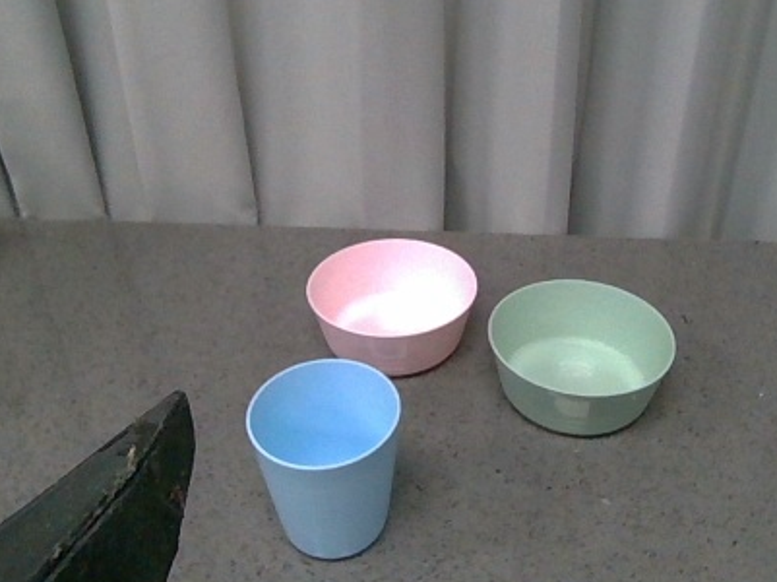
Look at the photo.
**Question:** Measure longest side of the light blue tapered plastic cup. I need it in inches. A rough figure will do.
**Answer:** 4 inches.

